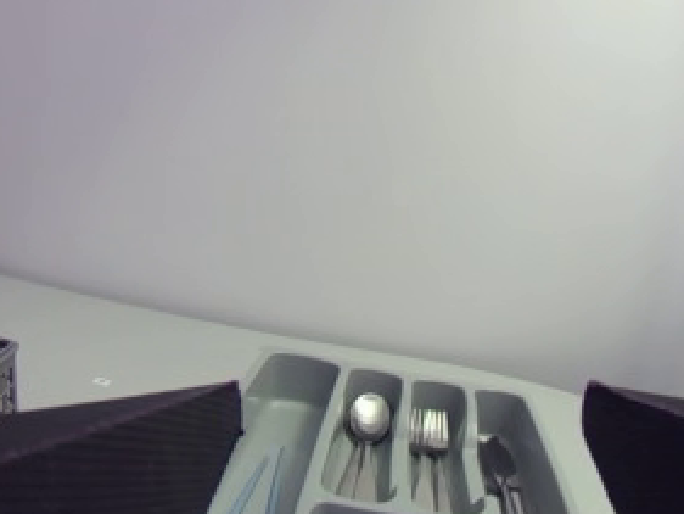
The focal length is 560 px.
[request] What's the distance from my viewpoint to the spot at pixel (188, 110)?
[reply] That's 771 mm.
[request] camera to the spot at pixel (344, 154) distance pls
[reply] It's roughly 774 mm from the lens.
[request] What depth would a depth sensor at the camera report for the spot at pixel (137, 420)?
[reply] The depth is 67 mm.
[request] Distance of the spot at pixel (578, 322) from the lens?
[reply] I'd say 804 mm.
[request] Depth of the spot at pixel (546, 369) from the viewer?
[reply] About 818 mm from the camera.
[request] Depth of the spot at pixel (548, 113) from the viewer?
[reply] The depth is 752 mm.
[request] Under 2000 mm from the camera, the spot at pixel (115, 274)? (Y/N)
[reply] Y
